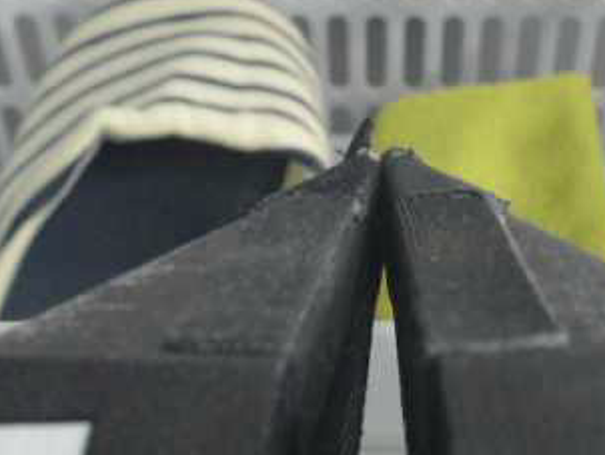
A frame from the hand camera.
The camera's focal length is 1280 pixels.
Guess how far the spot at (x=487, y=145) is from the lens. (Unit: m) About 0.449 m.
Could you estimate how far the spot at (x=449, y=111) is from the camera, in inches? 18.2 in, roughly.
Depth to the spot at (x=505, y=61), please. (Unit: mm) It's roughly 480 mm from the lens.
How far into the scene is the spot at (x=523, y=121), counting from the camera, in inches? About 17.8 in from the camera.
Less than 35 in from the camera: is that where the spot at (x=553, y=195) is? Yes
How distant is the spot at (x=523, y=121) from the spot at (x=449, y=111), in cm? ~2.8 cm
